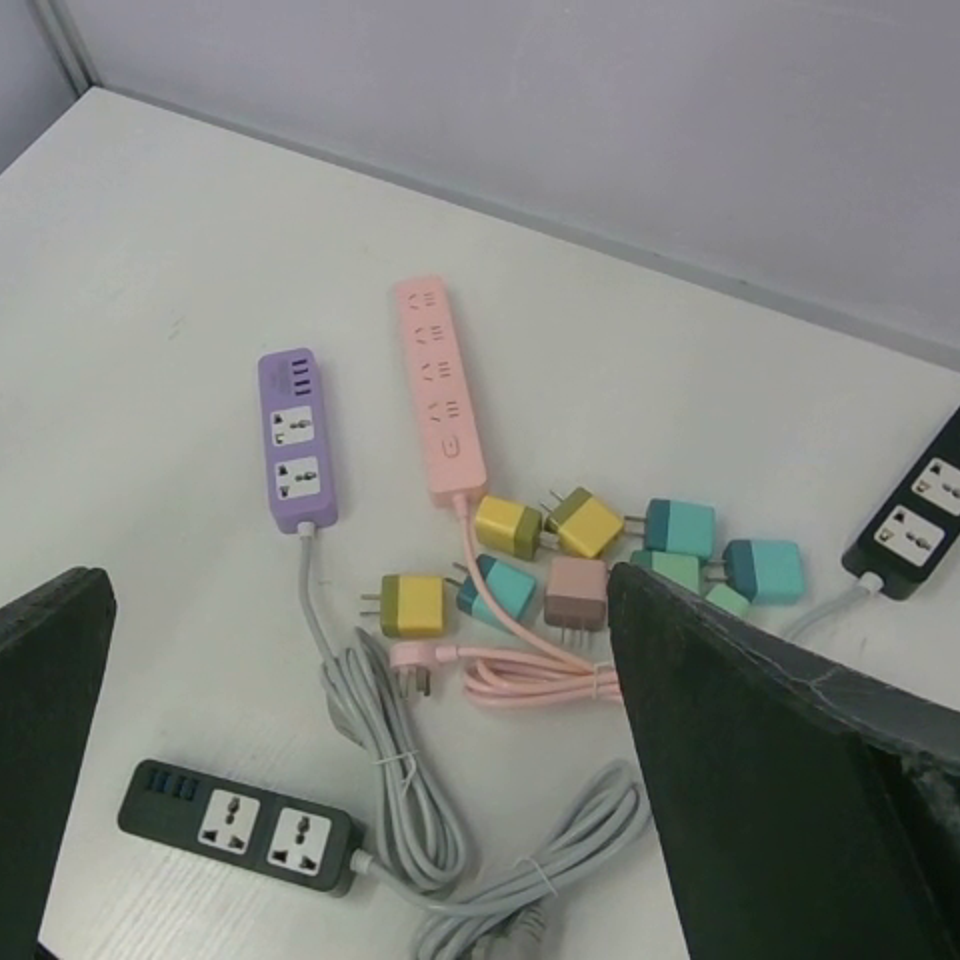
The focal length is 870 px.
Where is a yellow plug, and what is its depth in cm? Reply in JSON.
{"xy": [589, 525], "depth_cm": 62.5}
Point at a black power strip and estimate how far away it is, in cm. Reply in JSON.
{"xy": [253, 829], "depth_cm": 54.5}
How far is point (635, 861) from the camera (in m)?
0.53
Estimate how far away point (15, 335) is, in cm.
83.9
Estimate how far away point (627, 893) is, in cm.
52.7
